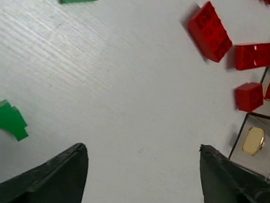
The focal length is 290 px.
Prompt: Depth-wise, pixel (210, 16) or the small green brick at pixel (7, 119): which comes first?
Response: small green brick at pixel (7, 119)

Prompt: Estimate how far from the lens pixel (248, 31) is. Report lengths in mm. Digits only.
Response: 381

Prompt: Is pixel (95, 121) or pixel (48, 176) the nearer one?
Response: pixel (48, 176)

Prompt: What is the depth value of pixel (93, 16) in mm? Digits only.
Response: 265

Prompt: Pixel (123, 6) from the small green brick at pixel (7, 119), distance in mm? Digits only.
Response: 147

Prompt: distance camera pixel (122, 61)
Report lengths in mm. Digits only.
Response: 287

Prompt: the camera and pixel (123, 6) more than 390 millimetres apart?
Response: no

